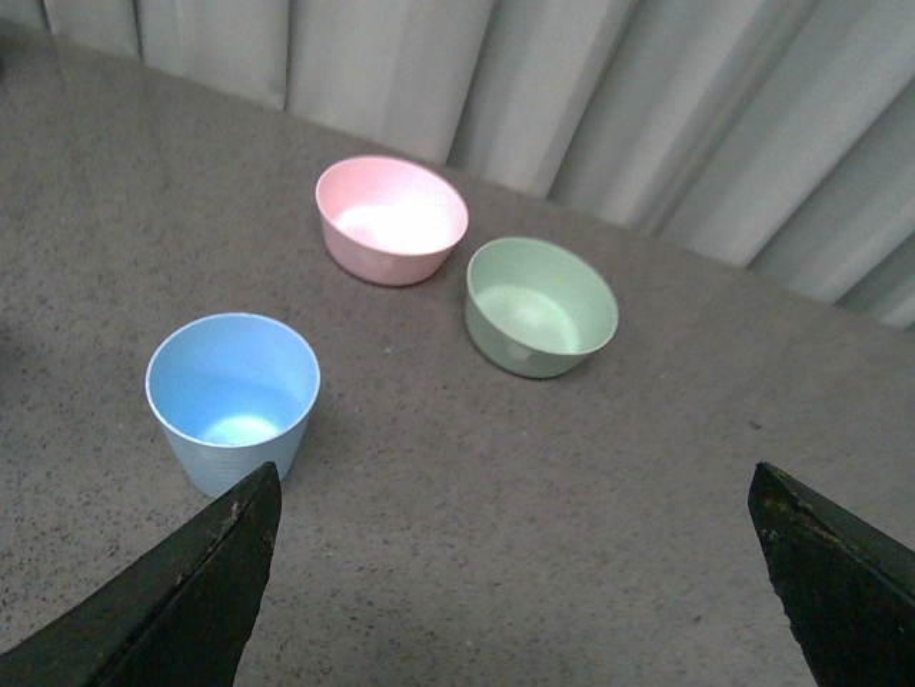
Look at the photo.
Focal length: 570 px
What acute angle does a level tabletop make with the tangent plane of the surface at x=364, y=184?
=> 66°
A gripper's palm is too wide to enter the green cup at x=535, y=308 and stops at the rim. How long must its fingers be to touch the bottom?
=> 4 cm
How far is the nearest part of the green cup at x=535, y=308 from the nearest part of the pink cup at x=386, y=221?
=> 2 cm
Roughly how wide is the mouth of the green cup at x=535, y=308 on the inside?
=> 11 cm
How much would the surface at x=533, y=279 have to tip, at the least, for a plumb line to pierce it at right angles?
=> 66°
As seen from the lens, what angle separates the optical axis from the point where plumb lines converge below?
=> 44°
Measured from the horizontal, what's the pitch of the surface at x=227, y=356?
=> 83°
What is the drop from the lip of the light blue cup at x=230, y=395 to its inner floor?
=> 8 cm
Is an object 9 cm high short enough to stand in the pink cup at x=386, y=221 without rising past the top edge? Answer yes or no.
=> No
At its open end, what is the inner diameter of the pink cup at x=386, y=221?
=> 12 cm
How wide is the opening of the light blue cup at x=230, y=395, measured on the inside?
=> 7 cm
